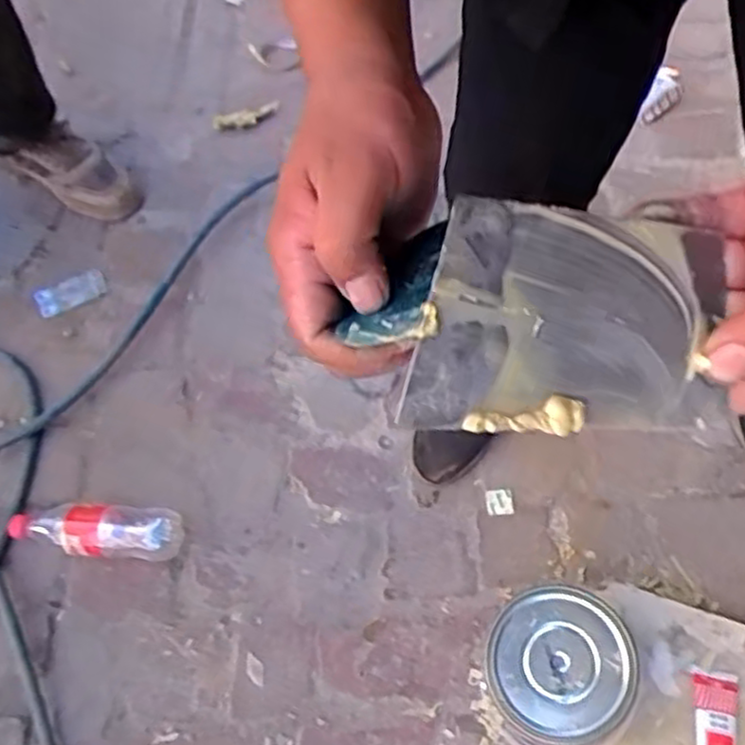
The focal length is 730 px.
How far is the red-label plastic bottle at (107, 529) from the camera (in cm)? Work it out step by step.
Opposite edges: (7, 525), (185, 535)
Physical size ≈ 22.7 cm
Apparent size = √((185 - 7)² + (535 - 525)²) = 178 px
Depth = focal length · physical size / apparent size = 730 · 22.7 / 178 = 93.1 cm
